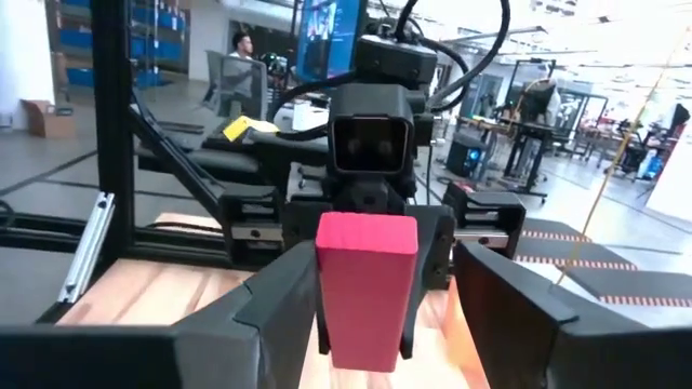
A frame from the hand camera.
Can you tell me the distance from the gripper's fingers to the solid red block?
0.9cm
